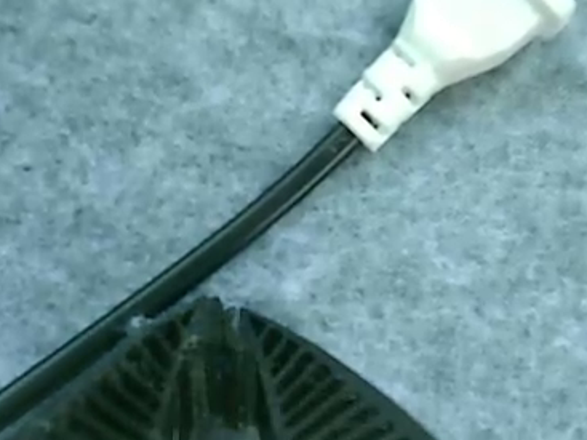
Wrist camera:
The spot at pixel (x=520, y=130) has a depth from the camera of 5 inches.
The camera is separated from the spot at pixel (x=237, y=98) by 5 inches.
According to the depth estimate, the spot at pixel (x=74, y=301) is 5 inches from the camera.
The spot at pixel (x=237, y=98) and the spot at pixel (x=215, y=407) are 2 inches apart.
